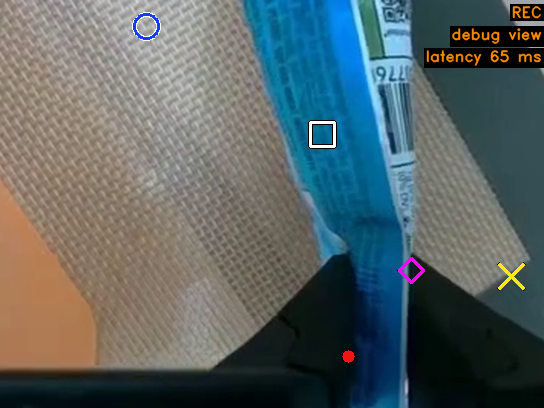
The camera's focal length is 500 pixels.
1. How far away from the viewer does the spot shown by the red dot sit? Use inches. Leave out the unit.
3.2
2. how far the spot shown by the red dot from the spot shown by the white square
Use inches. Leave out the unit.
1.7
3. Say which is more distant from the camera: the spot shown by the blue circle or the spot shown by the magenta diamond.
spot shown by the blue circle
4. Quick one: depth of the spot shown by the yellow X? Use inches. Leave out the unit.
4.9
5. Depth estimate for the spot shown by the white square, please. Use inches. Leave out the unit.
3.8
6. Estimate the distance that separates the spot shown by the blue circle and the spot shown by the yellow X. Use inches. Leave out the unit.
4.4
